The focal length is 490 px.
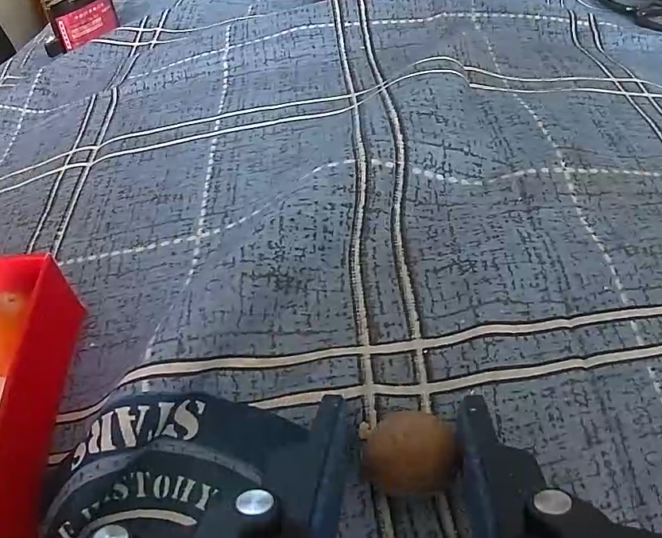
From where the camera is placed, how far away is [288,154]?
0.204m

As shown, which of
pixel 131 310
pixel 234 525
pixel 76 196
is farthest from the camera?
pixel 76 196

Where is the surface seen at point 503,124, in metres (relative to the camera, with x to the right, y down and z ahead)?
(0.074, -0.065, 0.200)

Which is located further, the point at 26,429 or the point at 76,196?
the point at 76,196

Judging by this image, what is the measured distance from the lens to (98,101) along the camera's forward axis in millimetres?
269

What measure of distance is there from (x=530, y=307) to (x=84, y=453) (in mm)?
136

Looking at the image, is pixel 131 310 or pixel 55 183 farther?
pixel 55 183

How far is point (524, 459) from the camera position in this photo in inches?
3.29

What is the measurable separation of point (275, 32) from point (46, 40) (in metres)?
0.266

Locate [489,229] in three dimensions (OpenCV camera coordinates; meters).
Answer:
(0.054, -0.014, 0.162)

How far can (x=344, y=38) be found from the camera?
268 mm

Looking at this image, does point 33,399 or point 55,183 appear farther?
point 55,183

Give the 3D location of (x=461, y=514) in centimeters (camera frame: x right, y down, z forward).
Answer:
(3.0, 5.9, 10.4)

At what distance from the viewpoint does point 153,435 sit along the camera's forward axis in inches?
4.89

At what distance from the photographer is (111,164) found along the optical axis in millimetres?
222

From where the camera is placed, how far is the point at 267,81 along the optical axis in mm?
250

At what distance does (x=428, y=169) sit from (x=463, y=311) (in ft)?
0.211

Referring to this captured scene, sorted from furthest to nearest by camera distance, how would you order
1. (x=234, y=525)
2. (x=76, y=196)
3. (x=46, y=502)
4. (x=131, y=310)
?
(x=76, y=196), (x=131, y=310), (x=46, y=502), (x=234, y=525)

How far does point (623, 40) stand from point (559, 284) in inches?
9.13

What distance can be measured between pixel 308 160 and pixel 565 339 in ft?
0.402

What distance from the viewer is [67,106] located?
27.3 cm

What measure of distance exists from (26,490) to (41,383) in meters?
0.034

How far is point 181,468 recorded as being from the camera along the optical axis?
121 millimetres
